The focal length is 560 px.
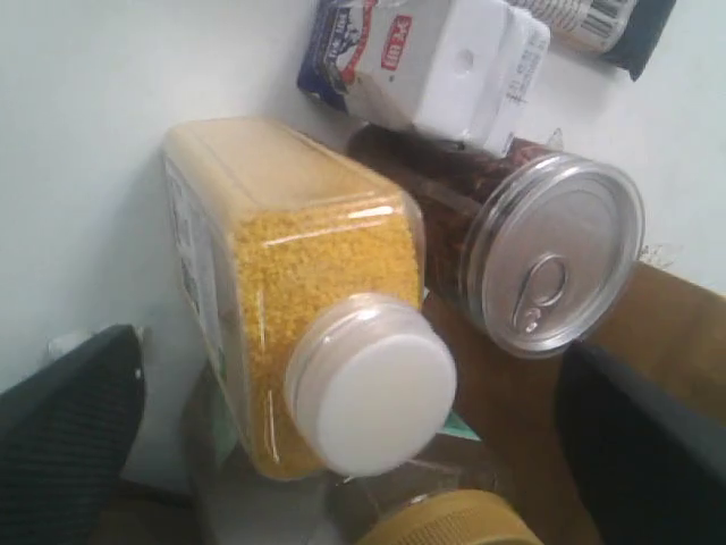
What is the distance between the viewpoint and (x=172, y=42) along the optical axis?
24.0 centimetres

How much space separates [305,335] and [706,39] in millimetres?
366

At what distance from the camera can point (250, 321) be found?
13.6cm

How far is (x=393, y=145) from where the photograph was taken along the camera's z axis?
257 millimetres

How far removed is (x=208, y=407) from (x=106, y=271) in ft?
0.292

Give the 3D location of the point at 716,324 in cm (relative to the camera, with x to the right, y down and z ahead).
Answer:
(14.8, 3.2, 23.5)

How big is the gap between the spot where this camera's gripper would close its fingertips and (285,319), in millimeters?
30

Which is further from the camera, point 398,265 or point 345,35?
point 345,35

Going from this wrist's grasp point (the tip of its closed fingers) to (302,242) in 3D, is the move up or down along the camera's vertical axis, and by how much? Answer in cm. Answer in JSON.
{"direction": "up", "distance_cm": 3.3}

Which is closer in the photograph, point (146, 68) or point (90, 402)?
point (90, 402)

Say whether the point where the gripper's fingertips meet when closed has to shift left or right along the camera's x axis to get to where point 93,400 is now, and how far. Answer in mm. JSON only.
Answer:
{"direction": "left", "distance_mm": 42}

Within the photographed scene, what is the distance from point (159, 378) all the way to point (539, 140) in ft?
0.941

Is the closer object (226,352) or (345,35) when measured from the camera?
(226,352)

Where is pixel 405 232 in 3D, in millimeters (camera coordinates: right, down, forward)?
(12, -4, 151)

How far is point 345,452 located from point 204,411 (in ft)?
0.608

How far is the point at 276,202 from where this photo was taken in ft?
0.461

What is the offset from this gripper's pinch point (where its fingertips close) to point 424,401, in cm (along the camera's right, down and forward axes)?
(1.6, 0.5, 1.4)

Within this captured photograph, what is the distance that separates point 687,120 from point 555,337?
267mm

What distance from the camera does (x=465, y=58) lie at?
17.2cm

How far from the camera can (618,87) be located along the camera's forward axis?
34.8cm

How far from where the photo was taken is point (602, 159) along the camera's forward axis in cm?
36.4

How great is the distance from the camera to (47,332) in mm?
250

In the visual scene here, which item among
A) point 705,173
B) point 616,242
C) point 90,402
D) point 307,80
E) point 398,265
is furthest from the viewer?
point 705,173

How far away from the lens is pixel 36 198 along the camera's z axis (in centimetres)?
23.4

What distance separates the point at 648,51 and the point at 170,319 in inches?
11.73

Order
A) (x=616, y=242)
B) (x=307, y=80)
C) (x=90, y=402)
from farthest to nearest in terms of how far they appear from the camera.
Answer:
(x=307, y=80), (x=616, y=242), (x=90, y=402)

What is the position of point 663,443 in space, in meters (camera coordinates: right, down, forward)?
(0.043, 0.028, 0.080)
